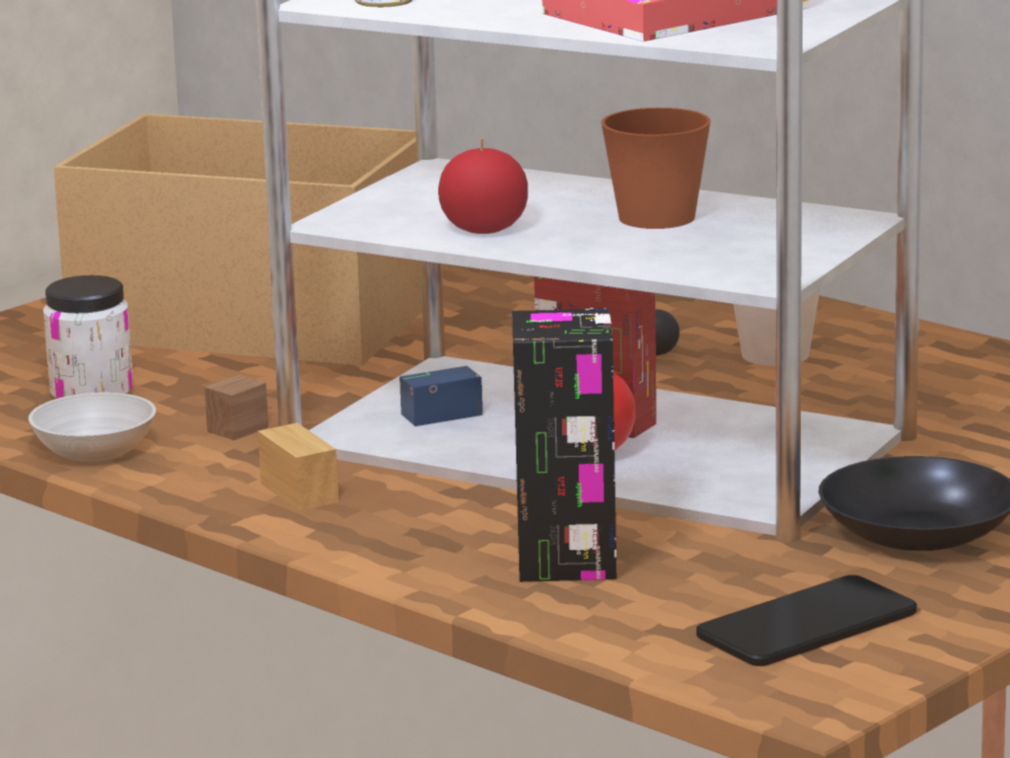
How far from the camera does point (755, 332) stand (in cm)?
288.4

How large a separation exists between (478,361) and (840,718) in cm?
78.6

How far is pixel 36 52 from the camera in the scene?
6.060 m

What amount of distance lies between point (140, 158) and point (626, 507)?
78.8cm

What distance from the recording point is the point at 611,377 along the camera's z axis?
2.381m

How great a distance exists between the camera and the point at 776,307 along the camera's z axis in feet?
8.008

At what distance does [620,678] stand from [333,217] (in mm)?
589

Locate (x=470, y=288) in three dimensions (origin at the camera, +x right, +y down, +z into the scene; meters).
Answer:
(-0.034, -0.089, 3.134)

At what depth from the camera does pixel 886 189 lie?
5180 millimetres

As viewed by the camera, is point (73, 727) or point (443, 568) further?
point (73, 727)

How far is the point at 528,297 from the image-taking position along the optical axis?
3102mm

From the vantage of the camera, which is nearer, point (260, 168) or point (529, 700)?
point (260, 168)

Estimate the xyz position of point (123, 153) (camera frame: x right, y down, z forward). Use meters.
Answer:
(-0.370, -0.219, 3.090)

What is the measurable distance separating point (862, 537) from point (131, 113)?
3.987m

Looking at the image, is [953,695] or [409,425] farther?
[409,425]

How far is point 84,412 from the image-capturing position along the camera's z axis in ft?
9.058

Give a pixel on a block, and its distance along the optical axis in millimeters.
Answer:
[298,467], 2575 millimeters

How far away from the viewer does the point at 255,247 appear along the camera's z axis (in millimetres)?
2920

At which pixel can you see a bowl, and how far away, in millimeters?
[93, 425], 2758 millimeters
